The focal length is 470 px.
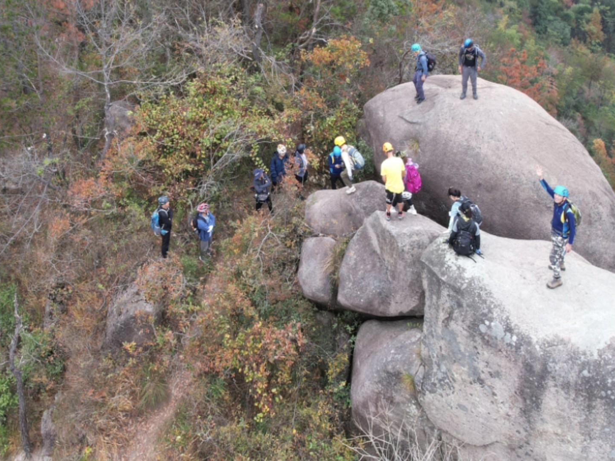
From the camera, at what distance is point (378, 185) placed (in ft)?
41.1

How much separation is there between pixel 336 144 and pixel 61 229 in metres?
9.51

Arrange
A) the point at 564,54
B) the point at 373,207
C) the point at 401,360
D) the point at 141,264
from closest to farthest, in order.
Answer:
1. the point at 401,360
2. the point at 373,207
3. the point at 141,264
4. the point at 564,54

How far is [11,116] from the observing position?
1673cm

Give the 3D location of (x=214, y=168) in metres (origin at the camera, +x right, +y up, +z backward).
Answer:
(-2.94, 1.94, -14.80)

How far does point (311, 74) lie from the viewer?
16898 millimetres

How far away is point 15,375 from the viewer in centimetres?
1452

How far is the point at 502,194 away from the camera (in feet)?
37.2

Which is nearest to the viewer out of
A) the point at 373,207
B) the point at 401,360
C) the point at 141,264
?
the point at 401,360

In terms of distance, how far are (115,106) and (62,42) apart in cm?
345

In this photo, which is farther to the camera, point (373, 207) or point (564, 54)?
point (564, 54)

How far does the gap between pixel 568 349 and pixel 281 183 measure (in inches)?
330

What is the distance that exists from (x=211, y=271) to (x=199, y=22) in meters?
9.80

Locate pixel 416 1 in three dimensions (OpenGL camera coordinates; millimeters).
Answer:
(4564, 9652, -19999)

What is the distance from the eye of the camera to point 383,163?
10.0 meters

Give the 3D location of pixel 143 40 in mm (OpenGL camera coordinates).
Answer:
(-5888, 6838, -16870)

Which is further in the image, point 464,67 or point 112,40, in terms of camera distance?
point 112,40

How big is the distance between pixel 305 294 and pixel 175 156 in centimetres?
630

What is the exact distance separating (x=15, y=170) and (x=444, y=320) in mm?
14471

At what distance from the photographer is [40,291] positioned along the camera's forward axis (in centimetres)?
1606

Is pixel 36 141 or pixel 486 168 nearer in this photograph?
pixel 486 168

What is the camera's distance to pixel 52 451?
1410cm

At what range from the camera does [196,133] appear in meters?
14.6
